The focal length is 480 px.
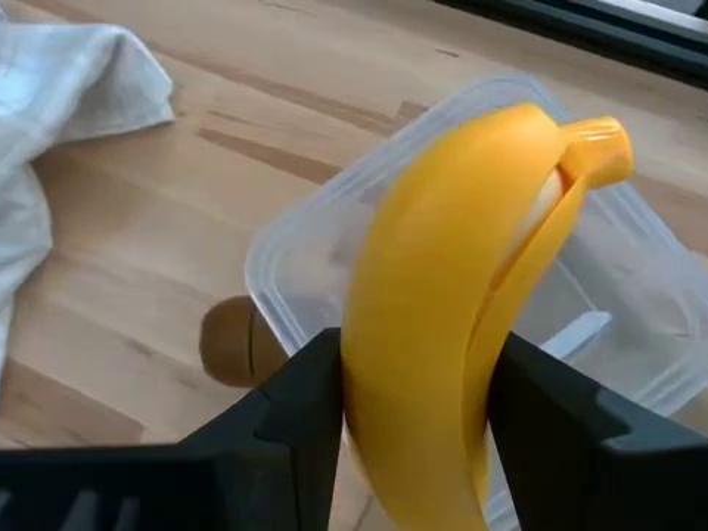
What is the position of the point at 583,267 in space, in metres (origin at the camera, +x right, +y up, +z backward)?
(0.135, -0.001, -0.275)

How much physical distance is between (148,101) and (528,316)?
273mm

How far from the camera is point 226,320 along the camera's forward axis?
25.8 cm

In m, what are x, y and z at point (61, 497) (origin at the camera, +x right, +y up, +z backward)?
(-0.022, -0.018, -0.037)

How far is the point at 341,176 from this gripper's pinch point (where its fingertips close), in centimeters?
13.5

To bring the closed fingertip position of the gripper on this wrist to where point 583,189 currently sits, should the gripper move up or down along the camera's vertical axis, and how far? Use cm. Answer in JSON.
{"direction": "up", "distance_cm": 3.2}

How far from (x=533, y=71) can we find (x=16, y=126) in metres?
0.301

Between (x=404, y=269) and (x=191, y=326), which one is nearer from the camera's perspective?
(x=404, y=269)

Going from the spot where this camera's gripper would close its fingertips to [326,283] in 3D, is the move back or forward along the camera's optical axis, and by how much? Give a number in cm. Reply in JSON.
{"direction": "forward", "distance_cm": 18.7}

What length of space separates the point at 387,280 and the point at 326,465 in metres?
0.033

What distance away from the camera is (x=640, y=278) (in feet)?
0.891

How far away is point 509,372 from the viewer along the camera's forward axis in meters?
0.085

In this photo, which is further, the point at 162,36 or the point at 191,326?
the point at 162,36

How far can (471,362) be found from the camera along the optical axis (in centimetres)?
8.4

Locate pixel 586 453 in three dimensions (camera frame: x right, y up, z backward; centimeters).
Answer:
(3.0, -2.4, -6.0)

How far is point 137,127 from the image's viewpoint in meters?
0.322

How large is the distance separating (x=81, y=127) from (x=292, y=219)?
0.184 m

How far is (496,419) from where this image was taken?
0.091 metres

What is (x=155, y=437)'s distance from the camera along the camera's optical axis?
0.296 m

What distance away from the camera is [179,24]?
0.332m

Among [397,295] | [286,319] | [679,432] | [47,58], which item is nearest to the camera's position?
[679,432]

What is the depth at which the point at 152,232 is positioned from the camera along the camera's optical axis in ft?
1.028

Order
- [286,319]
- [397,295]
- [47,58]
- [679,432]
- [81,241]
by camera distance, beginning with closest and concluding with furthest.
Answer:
[679,432]
[397,295]
[286,319]
[47,58]
[81,241]

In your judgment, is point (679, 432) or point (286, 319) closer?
point (679, 432)

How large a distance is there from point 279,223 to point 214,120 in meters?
0.133

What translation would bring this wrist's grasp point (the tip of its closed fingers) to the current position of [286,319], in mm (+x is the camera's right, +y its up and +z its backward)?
(-46, -6, -115)

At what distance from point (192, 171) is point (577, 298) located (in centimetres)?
25.2
